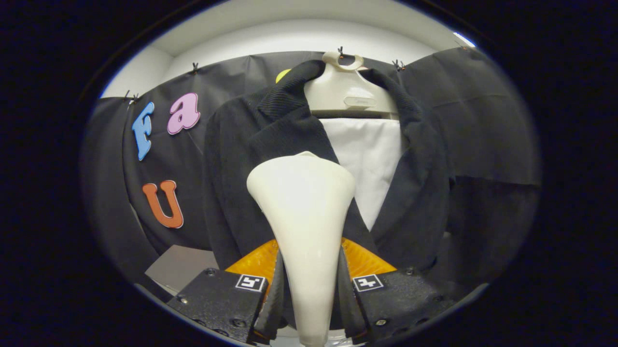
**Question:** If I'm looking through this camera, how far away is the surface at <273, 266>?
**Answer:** I'd say 86 millimeters.

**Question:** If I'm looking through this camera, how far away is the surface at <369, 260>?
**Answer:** I'd say 89 millimeters.

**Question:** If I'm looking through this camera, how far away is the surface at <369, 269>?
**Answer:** I'd say 78 millimeters.

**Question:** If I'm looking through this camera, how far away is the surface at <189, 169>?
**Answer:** I'd say 526 millimeters.

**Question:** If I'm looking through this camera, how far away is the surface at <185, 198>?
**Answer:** I'd say 535 millimeters.

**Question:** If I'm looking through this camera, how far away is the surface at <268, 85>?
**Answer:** I'd say 541 millimeters.

